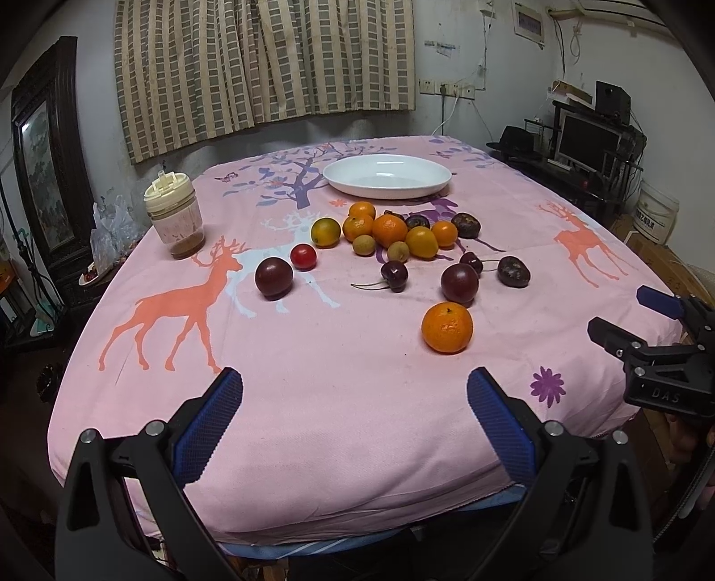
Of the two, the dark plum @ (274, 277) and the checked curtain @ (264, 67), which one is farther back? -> The checked curtain is the farther one.
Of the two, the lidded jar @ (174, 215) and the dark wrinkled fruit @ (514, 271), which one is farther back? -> The lidded jar is the farther one.
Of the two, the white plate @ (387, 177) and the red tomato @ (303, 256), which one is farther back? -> The white plate is the farther one.
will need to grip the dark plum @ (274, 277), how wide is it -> 4.2 centimetres wide.
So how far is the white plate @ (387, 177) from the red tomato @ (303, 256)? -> It's about 34.6 centimetres.
